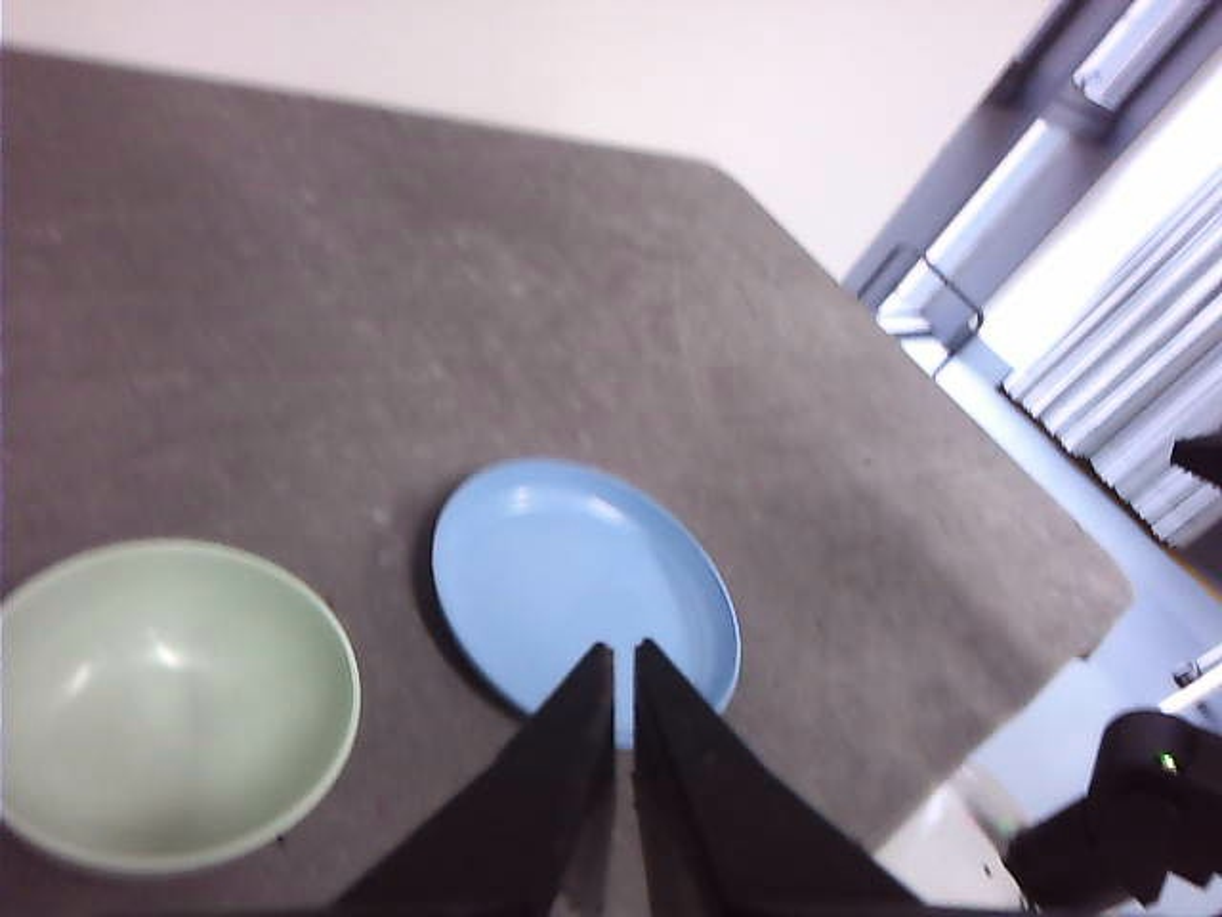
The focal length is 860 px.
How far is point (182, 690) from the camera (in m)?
0.383
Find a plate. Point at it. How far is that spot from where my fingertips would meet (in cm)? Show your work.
Where the fingertips would meet: pixel (632, 667), depth ≈ 12.3 cm
Plate: pixel (583, 583), depth ≈ 53.7 cm
Ahead = object depth − fingertip depth = 53.7 − 12.3 = 41.4 cm
Right of the fingertips ≈ -2.7 cm
Down from the fingertips ≈ 4.8 cm
Distance = √(ahead² + right² + down²) = √(41.4² + (-2.7)² + 4.8²) = 41.8 cm
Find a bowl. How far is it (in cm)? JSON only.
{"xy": [174, 698], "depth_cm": 37.9}
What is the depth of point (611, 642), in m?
0.515
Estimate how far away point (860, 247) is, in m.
1.668
